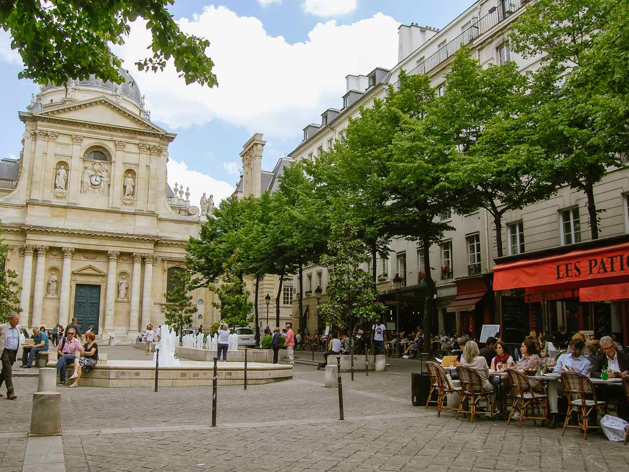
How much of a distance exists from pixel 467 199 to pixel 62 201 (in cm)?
3940

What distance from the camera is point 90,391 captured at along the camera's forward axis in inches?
583

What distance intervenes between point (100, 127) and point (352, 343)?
40.0 m

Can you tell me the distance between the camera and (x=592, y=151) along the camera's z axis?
58.9 ft

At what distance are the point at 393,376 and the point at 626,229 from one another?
1086 cm

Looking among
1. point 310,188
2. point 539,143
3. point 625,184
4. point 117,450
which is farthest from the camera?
point 310,188

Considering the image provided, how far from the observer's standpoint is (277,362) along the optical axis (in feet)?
81.3

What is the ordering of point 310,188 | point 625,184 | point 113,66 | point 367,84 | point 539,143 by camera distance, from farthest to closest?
point 367,84 → point 310,188 → point 625,184 → point 539,143 → point 113,66

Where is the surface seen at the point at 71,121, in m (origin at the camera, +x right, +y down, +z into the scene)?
(-21.51, -10.18, 50.52)

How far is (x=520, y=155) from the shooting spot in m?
18.6

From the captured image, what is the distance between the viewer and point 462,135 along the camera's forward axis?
79.0 ft

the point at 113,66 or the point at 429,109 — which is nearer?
the point at 113,66

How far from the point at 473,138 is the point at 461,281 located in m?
9.34

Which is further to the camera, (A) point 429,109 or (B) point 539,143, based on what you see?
(A) point 429,109

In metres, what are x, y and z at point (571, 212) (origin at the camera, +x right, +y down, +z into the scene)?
(11.11, -1.01, 24.90)

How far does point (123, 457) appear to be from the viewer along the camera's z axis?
23.7 feet

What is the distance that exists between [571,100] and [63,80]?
15486mm

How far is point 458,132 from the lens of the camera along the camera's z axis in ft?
73.2

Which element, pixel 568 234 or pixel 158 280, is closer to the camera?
pixel 568 234

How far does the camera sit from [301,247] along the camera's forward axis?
30.4 m

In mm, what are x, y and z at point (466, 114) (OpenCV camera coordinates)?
(5844, -4666, 22151)

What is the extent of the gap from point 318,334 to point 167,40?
33.1 m

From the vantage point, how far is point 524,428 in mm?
10045
